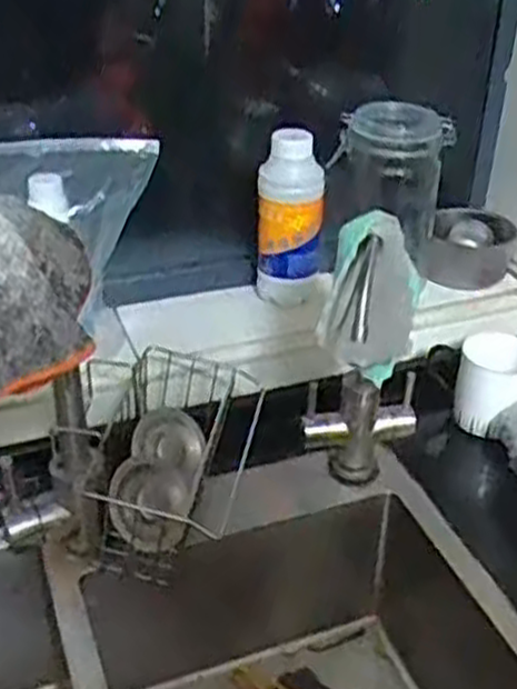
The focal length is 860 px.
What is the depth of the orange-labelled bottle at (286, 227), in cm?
92.0
